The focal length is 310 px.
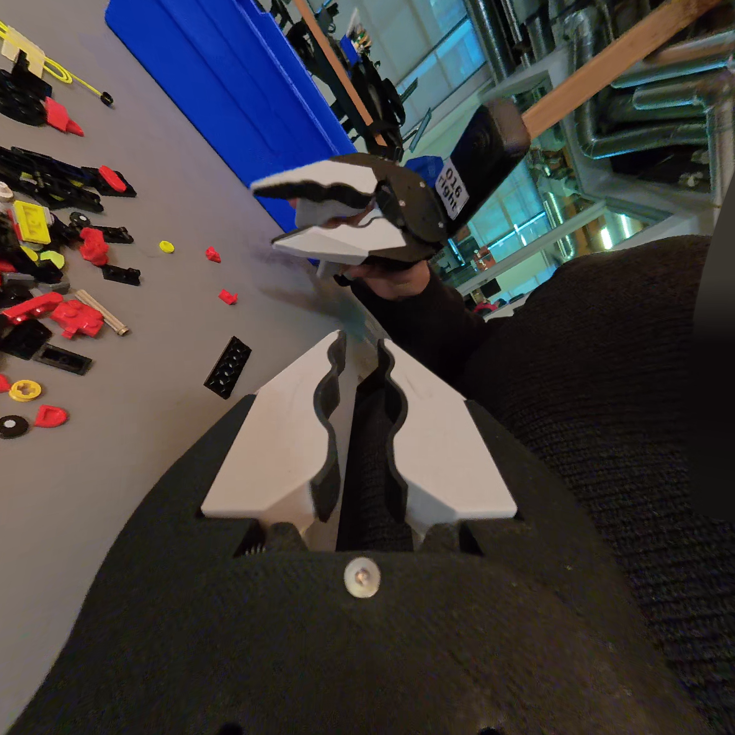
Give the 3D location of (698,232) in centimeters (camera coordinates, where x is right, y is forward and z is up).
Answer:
(248.3, 231.6, 101.7)

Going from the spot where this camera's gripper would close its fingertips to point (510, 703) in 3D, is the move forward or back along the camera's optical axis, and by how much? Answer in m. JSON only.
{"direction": "back", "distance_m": 0.114}

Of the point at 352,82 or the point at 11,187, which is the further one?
the point at 352,82

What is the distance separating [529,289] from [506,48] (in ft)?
10.629

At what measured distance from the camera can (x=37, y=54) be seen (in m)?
0.187

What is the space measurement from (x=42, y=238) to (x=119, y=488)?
113 mm

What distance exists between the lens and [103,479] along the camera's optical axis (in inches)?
4.82

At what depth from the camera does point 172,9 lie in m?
0.256

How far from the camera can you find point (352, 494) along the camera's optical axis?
236mm

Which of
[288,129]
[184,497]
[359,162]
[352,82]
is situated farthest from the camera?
[352,82]

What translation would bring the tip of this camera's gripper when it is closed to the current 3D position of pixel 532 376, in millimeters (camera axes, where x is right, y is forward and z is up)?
(130, 91, -21)

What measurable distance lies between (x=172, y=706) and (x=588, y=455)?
0.678 ft

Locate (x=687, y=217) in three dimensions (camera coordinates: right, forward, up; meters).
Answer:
(2.427, 2.340, 1.140)

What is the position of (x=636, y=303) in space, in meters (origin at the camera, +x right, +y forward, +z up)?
(0.200, 0.230, 0.048)

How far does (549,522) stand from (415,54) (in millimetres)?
7060

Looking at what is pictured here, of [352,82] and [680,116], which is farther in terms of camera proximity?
[680,116]

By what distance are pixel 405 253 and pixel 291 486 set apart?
0.213m

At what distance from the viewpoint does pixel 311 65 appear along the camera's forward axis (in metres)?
1.487

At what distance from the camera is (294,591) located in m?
0.049

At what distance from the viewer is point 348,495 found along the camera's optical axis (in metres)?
0.238

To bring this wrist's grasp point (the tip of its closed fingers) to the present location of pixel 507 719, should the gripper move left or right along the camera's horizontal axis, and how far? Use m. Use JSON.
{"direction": "right", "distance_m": 0.017}

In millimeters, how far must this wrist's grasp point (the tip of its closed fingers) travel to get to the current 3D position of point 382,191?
159

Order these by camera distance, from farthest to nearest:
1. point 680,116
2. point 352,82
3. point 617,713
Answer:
point 680,116 > point 352,82 > point 617,713

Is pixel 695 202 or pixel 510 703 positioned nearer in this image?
pixel 510 703

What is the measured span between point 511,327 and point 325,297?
0.216 meters

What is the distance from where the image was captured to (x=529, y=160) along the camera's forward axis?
15.897 ft

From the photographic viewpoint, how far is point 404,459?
7.5cm
